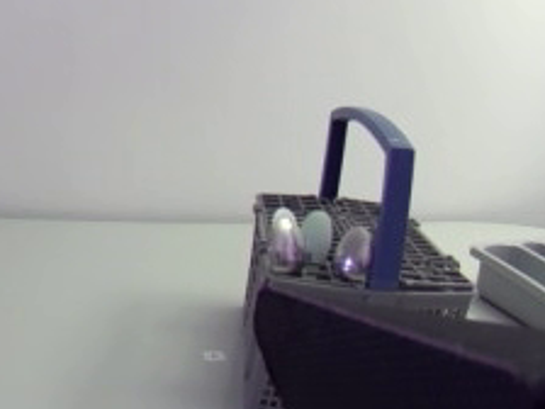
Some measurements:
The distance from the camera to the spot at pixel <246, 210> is 87 centimetres.
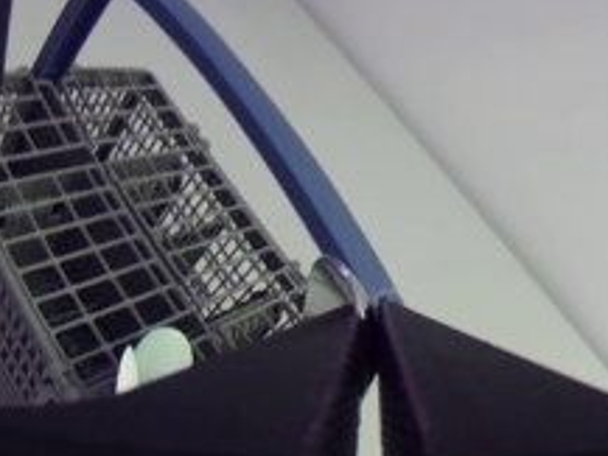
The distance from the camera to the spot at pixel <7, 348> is 27 centimetres.
